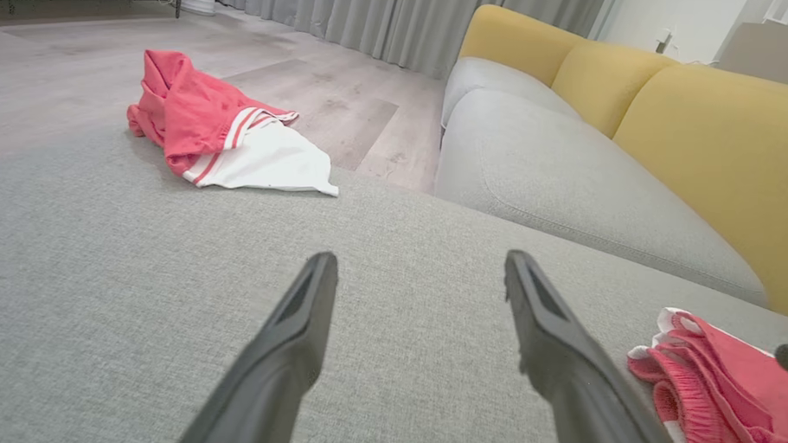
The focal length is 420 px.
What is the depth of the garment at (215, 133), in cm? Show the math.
True size ≈ 19.2 cm
Edges: (142, 95), (335, 195)
Size in pixels = sqrt((335 - 142)^2 + (195 - 95)^2) = 217 px
Depth = focal length * true size / size in pixels = 420 * 19.2 / 217 = 37.2 cm
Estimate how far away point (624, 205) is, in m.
0.750
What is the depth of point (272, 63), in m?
2.322
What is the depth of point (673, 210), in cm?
85.9
